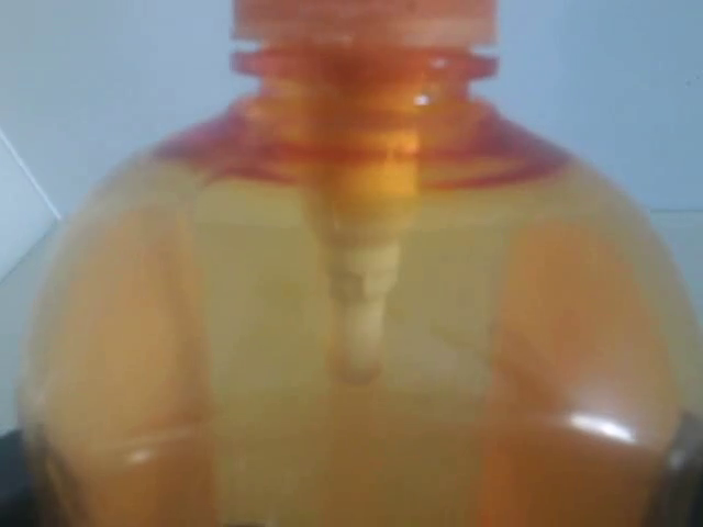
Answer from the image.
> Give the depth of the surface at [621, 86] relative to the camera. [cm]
Around 37.9 cm
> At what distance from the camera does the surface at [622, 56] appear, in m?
Around 0.366 m
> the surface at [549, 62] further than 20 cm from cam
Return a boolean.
True
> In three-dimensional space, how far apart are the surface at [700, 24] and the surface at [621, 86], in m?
Around 0.056 m
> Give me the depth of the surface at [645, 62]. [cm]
Around 36.4 cm
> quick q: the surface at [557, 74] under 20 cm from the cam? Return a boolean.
False
